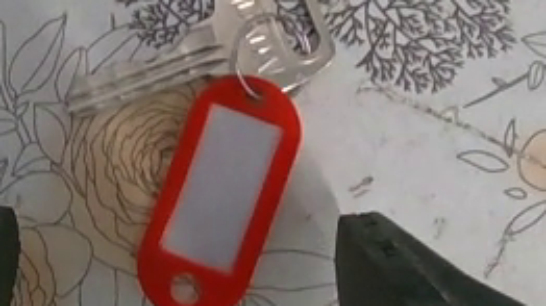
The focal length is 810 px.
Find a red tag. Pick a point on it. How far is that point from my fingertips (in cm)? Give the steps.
Where the fingertips would meet: at (171, 229), depth ≈ 14.9 cm
Red tag: at (209, 230), depth ≈ 15.5 cm
Forward = object depth - fingertip depth = 15.5 - 14.9 = 0.6 cm
Right of the fingertips ≈ 0.7 cm
Down from the fingertips ≈ 0.1 cm
Distance = √(forward² + right² + down²) = √(0.6² + 0.7² + 0.1²) = 0.9 cm
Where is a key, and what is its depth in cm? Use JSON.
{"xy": [240, 42], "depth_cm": 15.9}
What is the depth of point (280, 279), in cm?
16.0
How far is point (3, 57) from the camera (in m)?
0.159
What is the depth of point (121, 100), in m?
0.157
